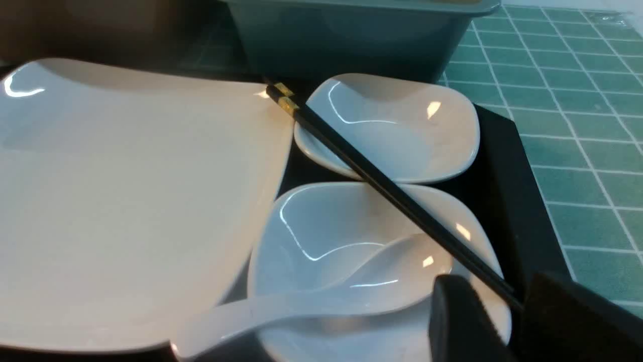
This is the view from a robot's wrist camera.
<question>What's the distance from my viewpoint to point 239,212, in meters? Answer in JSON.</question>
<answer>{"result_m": 0.292}</answer>
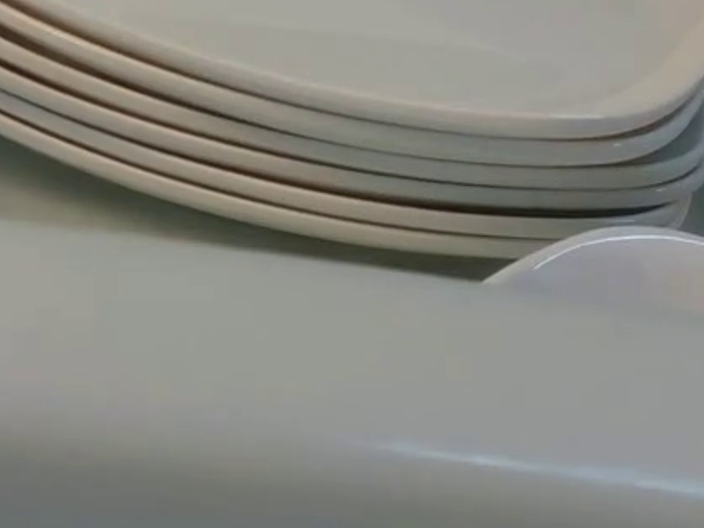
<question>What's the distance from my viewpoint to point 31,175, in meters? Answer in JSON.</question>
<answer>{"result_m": 0.431}</answer>
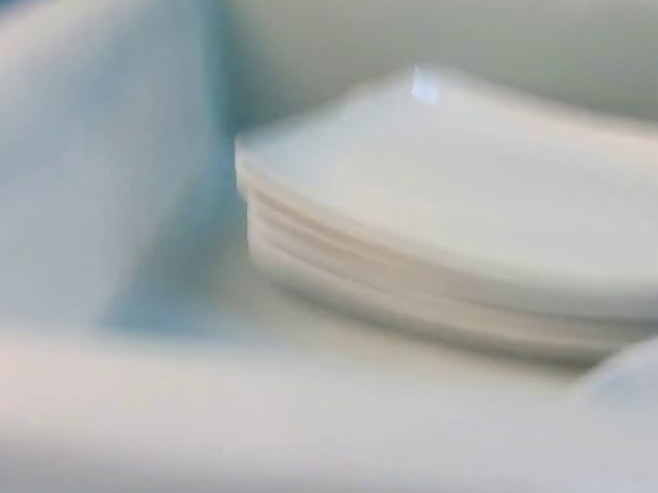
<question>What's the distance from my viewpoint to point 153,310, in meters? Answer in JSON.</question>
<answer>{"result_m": 0.447}</answer>
